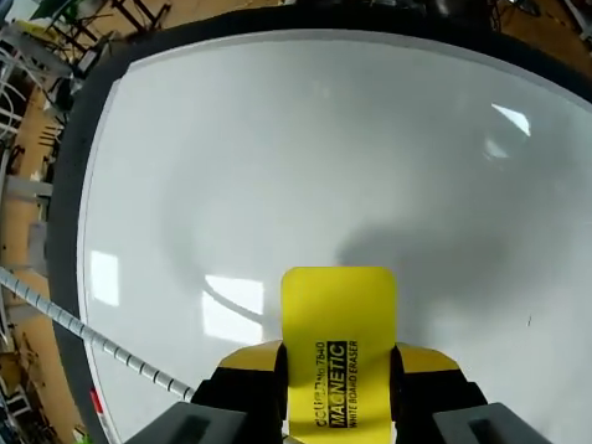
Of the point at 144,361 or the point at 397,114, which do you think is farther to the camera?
the point at 144,361

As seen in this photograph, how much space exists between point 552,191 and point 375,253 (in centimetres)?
16.8

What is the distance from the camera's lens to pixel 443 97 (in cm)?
16.3

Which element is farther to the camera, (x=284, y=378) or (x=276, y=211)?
(x=276, y=211)

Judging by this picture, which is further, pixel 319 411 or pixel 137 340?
pixel 137 340

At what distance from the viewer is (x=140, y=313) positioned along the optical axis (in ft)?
0.65

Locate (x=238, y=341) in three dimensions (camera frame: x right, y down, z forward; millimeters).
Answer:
(-45, 88, 179)

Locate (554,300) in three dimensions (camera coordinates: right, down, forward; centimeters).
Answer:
(21.0, 6.5, 12.9)

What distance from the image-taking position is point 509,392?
0.13 meters

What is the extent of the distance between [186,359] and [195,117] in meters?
0.20

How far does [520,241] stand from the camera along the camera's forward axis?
14.2 centimetres

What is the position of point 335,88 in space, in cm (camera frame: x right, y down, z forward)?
(2.7, -10.2, 18.0)

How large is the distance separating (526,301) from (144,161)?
1.138 ft

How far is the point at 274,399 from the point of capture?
66mm

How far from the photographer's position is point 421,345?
0.15 meters

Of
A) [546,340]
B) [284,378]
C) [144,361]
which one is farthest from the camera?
[144,361]

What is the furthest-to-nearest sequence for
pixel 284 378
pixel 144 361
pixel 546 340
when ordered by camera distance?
pixel 144 361 → pixel 546 340 → pixel 284 378

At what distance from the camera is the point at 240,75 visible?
0.651 feet

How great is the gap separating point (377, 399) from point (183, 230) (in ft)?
0.58

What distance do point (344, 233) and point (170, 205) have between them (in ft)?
0.46

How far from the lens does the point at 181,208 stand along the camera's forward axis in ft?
0.64

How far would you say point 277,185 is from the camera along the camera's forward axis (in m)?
0.18

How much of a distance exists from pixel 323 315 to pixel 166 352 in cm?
17.9
